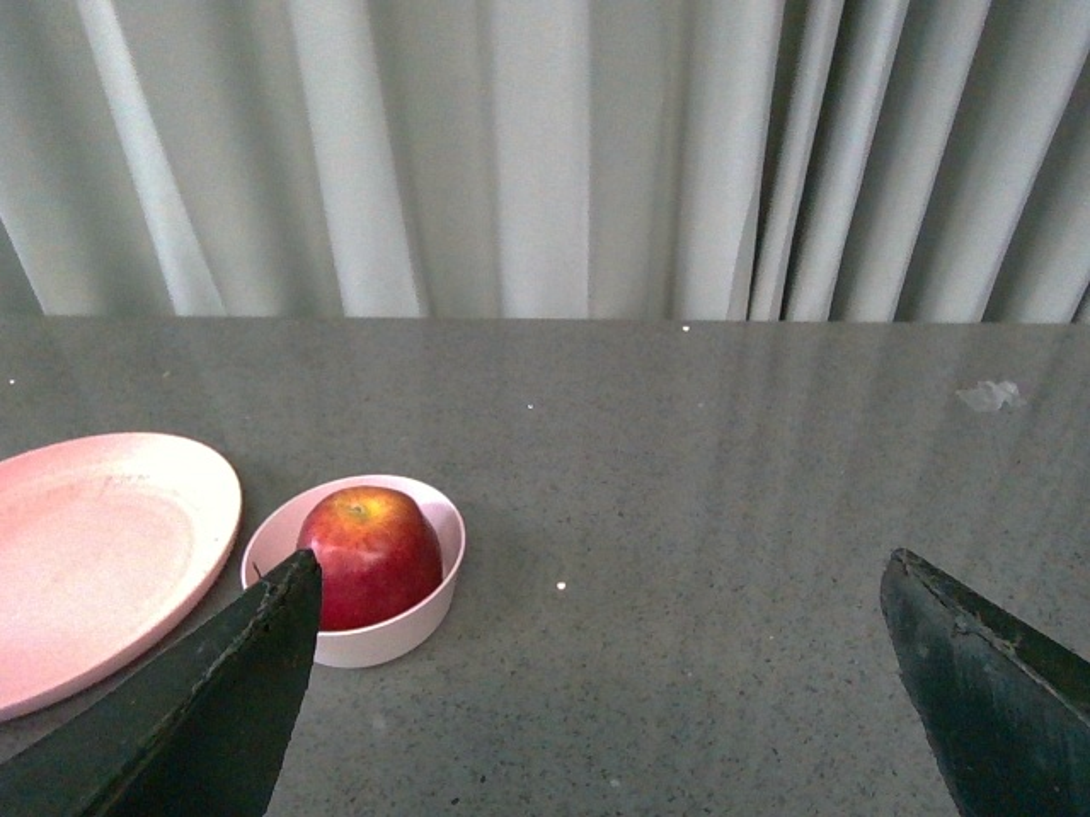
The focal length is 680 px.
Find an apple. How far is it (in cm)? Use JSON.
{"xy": [368, 535], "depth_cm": 34.3}
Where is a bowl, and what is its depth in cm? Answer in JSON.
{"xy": [372, 645], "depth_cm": 34.6}
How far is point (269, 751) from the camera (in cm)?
8.5
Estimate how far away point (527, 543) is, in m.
0.436
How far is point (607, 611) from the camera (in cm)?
38.9
